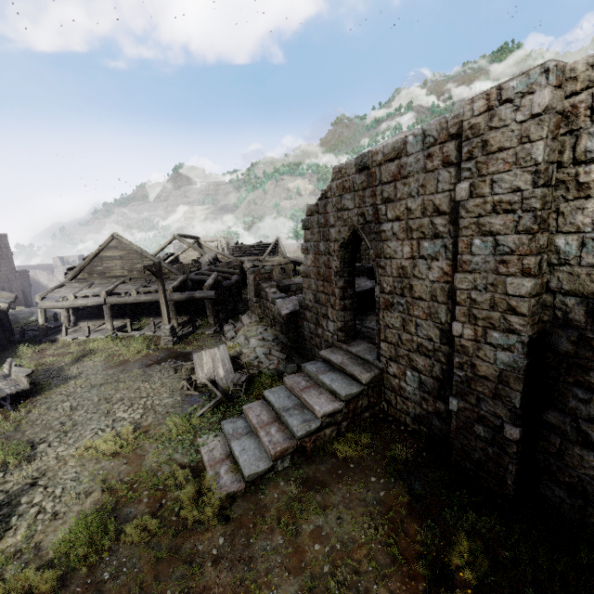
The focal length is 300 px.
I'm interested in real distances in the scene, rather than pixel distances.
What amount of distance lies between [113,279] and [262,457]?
1863 centimetres

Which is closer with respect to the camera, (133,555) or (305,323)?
(133,555)

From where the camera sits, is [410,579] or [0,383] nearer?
[410,579]

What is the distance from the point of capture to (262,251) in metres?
49.4

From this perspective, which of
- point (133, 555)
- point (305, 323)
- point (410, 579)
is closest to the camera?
point (410, 579)

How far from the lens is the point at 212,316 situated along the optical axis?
18.9m

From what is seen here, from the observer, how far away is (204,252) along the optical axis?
29719 millimetres

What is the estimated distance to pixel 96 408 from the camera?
10.9 meters

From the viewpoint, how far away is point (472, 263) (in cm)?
547

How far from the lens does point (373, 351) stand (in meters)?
9.61

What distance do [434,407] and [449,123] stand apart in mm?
6271

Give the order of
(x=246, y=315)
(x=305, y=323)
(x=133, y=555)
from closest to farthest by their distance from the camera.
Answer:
(x=133, y=555)
(x=305, y=323)
(x=246, y=315)

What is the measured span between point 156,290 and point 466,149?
60.2 ft

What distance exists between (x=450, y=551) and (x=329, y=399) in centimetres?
402

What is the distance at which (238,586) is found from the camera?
539 centimetres

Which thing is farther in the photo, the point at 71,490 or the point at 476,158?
the point at 71,490

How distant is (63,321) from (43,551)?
64.1 ft

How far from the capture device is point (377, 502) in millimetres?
6258

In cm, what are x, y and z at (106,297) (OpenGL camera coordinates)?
(-1223, -3, -1905)

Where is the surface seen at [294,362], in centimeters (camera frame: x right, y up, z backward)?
(-10, -284, -1288)

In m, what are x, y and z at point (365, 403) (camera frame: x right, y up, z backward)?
(1.98, -3.09, -8.62)

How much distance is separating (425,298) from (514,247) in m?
2.39

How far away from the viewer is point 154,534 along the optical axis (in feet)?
20.4
